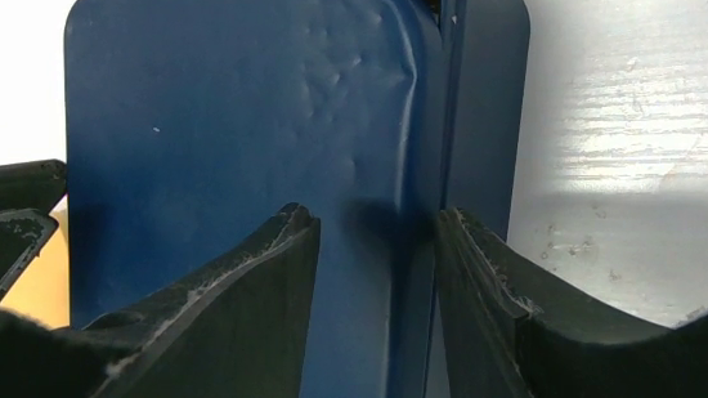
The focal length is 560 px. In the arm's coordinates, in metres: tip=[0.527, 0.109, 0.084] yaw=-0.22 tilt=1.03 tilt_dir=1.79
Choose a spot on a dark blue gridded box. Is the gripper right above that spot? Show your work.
Dark blue gridded box: pixel (314, 86)
Where the gripper would land: (377, 215)
Error right in the image ≈ -0.021 m
Error up in the image ≈ 0.036 m
Image right, in the arm's axes = (cos(yaw), sin(yaw)) = (cos(-0.22), sin(-0.22)) = (0.976, -0.218)
Image up, in the arm's axes = (-sin(yaw), cos(yaw)) = (0.218, 0.976)
Move = error right × image right + error up × image up = -0.021 × (0.976, -0.218) + 0.036 × (0.218, 0.976) = (-0.013, 0.040) m
Target = tip + move = (0.527, 0.109) + (-0.013, 0.040) = (0.514, 0.149) m
Distance to move = √((-0.013)² + 0.040²) = 0.042 m
Lined up (within 0.02 m)? 0.042 ≥ 0.02, so no
